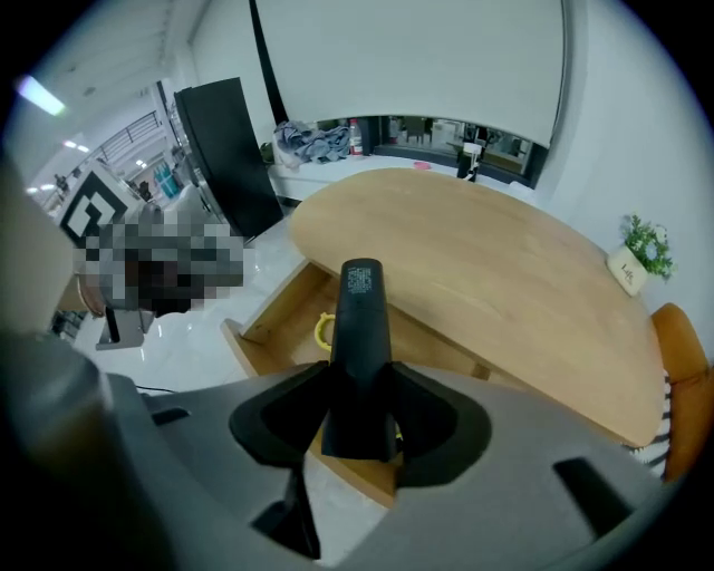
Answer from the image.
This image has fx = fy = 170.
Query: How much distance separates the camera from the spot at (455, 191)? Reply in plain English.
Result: By my estimate, the spot at (455, 191) is 36.1 centimeters from the camera.
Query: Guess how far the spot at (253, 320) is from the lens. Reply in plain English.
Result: The distance between the lens and the spot at (253, 320) is 25.2 centimeters.
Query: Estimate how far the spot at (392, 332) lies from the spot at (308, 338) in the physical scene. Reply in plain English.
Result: The real-world distance between the spot at (308, 338) and the spot at (392, 332) is approximately 14.6 centimeters.
